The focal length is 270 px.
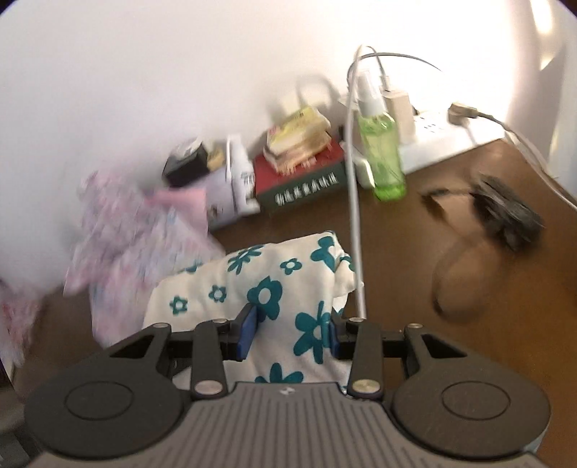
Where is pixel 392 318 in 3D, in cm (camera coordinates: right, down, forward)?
(6.9, 4.9, 16.9)

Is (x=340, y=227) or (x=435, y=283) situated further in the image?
(x=340, y=227)

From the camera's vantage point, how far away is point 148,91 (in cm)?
27.8

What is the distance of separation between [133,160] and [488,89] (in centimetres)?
57.6

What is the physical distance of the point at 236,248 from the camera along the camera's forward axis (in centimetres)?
28.3

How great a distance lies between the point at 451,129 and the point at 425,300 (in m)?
0.205

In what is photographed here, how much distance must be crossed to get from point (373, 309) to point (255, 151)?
26.1 centimetres

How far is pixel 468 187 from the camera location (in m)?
0.207

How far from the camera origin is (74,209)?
0.378 meters

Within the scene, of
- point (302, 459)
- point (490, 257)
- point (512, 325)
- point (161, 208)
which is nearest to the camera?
point (302, 459)

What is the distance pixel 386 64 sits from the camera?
0.844 ft

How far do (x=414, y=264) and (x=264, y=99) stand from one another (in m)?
0.272

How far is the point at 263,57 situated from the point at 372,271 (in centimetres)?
28.0

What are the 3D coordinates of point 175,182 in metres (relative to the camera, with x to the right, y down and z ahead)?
(-0.144, -0.079, 0.309)

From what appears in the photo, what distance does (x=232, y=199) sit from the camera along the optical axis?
1.012 feet

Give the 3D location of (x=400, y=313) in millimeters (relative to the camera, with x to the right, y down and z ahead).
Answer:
(75, 46, 169)

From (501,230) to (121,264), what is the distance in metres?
0.350

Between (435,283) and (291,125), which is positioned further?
(291,125)

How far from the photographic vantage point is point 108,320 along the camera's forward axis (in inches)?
8.27

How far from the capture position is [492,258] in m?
0.161

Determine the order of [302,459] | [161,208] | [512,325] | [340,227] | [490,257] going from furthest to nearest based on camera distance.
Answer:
[161,208]
[340,227]
[490,257]
[512,325]
[302,459]

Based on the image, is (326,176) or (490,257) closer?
(490,257)

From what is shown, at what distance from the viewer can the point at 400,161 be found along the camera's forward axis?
225 millimetres
